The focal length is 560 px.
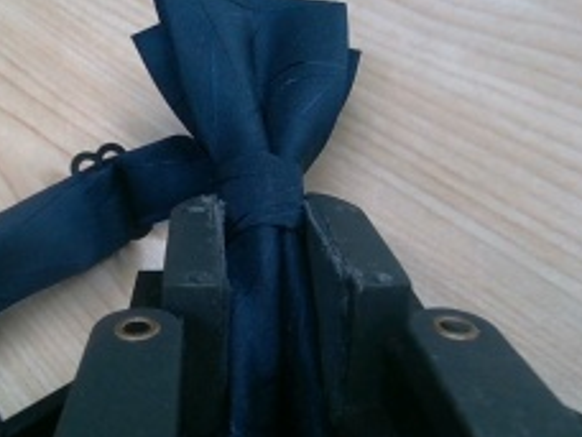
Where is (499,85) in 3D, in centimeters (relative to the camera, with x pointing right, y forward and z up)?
(5.2, 14.9, 3.4)

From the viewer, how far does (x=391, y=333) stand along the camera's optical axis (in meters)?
0.07

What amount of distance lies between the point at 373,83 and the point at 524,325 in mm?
71

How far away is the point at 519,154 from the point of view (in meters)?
0.14

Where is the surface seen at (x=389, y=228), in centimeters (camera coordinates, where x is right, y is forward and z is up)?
(2.1, 12.5, -0.2)

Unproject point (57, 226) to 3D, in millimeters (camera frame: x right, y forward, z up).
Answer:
(-38, 87, -1)

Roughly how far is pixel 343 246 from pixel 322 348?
1.4 cm

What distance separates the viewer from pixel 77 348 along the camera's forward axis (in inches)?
4.31

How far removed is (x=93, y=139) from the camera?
0.14 meters

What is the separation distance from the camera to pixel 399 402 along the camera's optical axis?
0.07 meters

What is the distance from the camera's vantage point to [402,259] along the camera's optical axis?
121mm

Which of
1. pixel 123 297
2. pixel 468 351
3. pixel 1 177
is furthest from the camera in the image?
pixel 1 177

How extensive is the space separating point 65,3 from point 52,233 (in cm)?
11.5

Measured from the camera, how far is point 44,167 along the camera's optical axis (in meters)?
0.13

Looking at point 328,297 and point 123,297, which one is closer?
point 328,297

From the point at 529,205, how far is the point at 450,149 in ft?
0.07

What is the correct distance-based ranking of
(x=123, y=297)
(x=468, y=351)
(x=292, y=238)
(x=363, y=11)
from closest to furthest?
(x=468, y=351), (x=292, y=238), (x=123, y=297), (x=363, y=11)

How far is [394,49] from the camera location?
0.513 ft

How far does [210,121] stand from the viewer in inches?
3.73

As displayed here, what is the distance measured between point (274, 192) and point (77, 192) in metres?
0.03

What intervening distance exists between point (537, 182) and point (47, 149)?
0.12 meters

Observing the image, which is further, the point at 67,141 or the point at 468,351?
the point at 67,141
